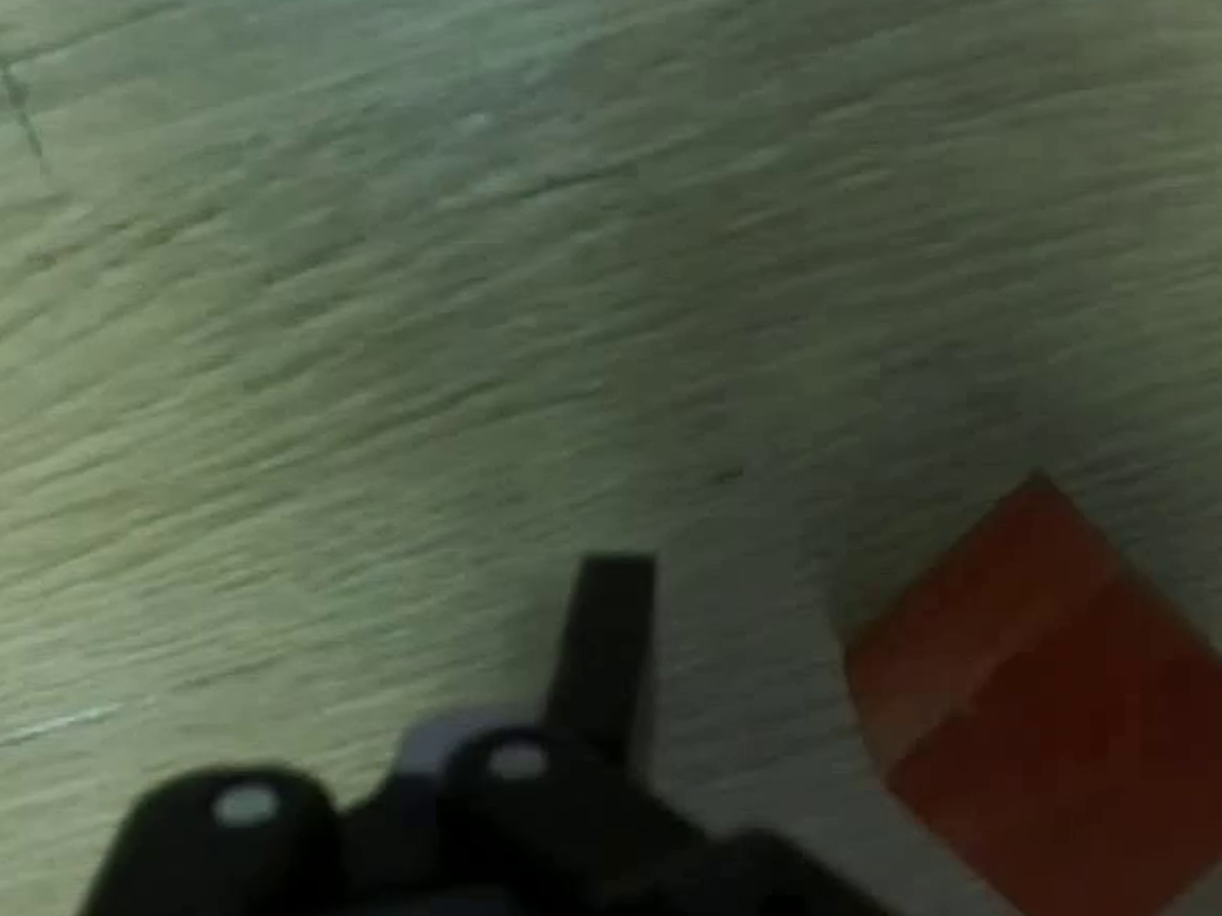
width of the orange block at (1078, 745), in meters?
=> ~0.038 m.
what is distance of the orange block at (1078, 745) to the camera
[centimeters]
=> ~18.0 cm.
